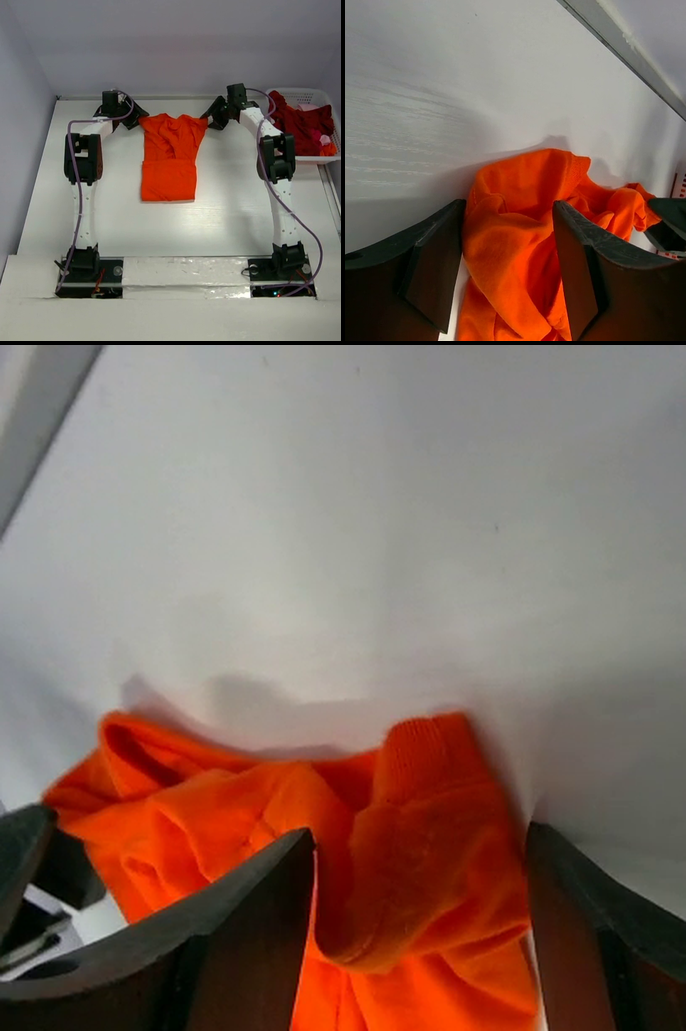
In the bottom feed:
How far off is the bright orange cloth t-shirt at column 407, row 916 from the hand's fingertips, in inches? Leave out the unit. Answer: 0.8
